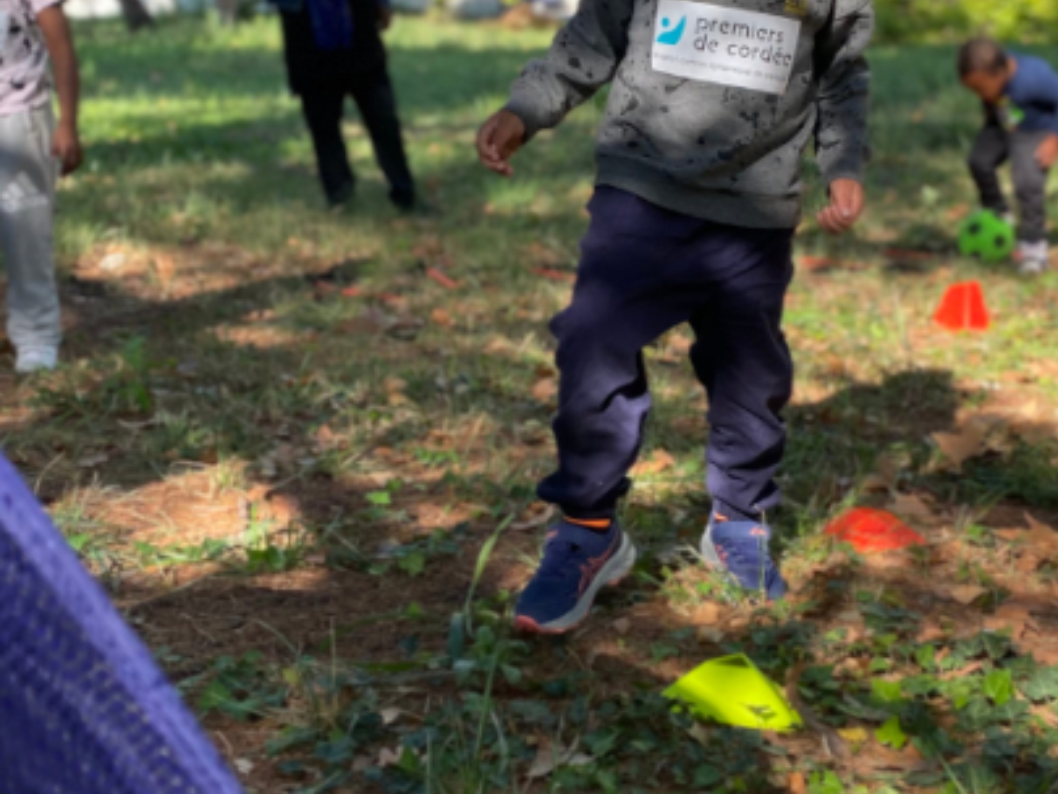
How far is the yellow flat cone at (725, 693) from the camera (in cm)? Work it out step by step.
Edge pixels: (667, 688), (801, 724)
Actual size across the line of sight ≈ 24.8 cm
Size in pixels = sqrt((801 - 667)^2 + (724 - 688)^2) = 139 px
Focal length ≈ 1610 px
Depth = focal length * actual size / size in pixels = 1610 * 24.8 / 139 = 287.3 cm
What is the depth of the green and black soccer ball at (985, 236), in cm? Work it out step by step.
Edge pixels: (957, 236), (1014, 236)
Actual size across the line of sight ≈ 26.8 cm
Size in pixels = 1014 - 957 = 57 px
Depth = focal length * actual size / size in pixels = 1610 * 26.8 / 57 = 757.0 cm
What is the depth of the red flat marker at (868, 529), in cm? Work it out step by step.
Edge pixels: (825, 530), (916, 531)
Actual size across the line of sight ≈ 21.6 cm
Size in pixels = sqrt((916 - 825)^2 + (531 - 530)^2) = 91 px
Depth = focal length * actual size / size in pixels = 1610 * 21.6 / 91 = 382.2 cm
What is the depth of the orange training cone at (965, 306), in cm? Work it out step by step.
Edge pixels: (932, 318), (990, 318)
Actual size across the line of sight ≈ 22.1 cm
Size in pixels = 990 - 932 = 58 px
Depth = focal length * actual size / size in pixels = 1610 * 22.1 / 58 = 613.5 cm
